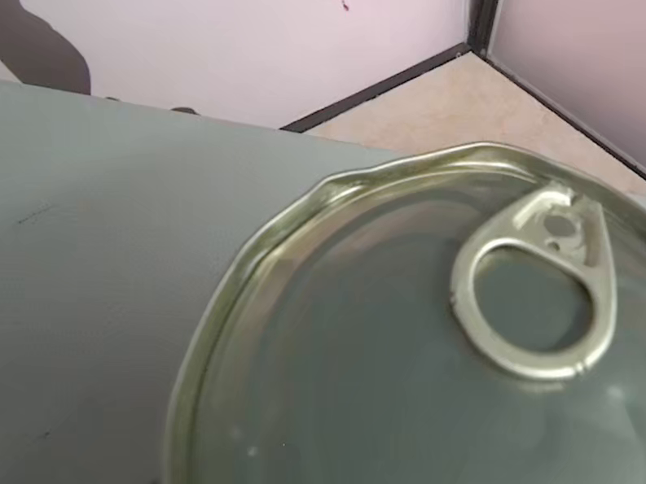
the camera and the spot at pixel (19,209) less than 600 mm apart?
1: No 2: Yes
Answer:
2
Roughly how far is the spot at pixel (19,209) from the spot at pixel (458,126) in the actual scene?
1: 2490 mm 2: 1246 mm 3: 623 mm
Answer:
3
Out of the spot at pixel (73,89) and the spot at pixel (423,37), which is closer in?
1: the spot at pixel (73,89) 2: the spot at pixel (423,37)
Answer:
1
